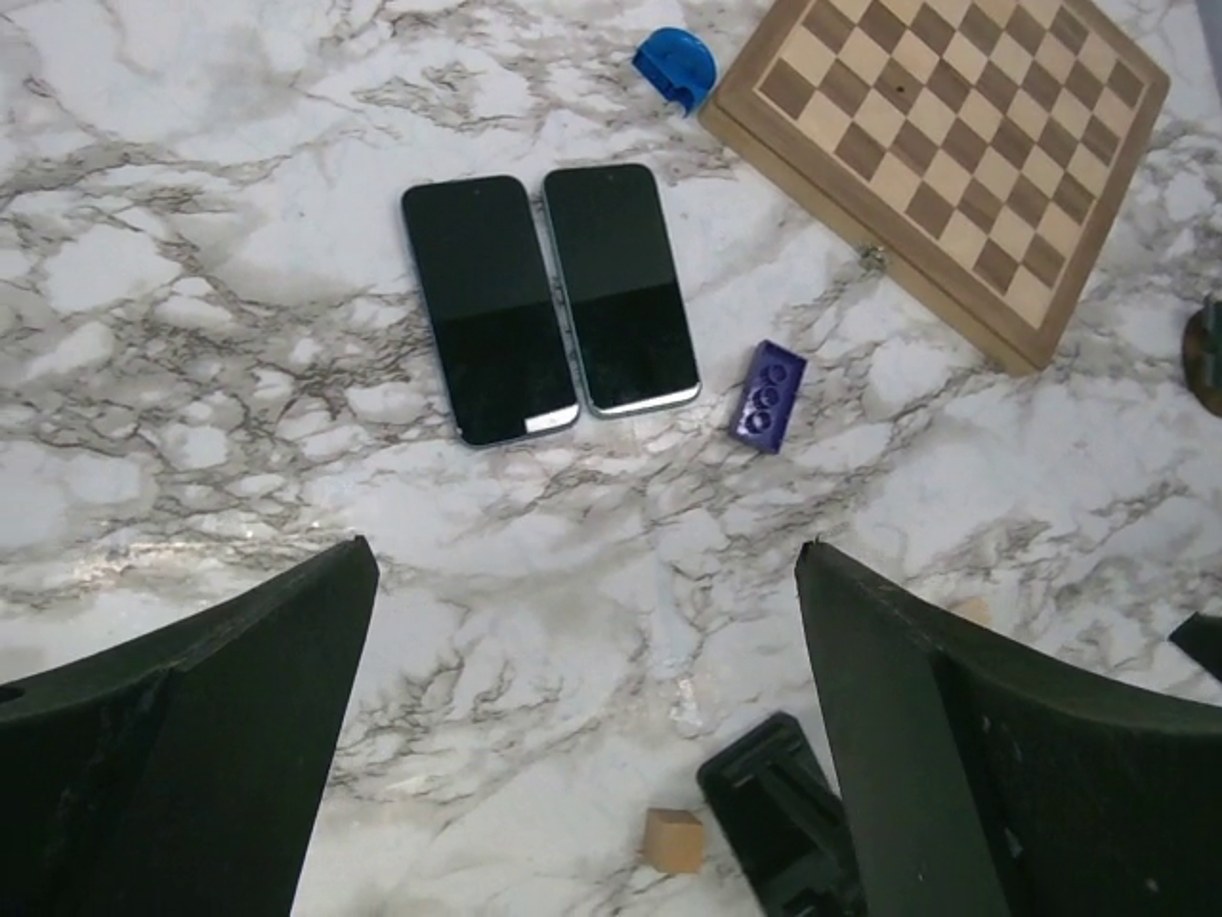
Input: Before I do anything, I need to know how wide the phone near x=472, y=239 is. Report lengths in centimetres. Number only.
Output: 6.8
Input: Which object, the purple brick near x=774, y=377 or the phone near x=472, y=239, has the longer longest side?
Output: phone
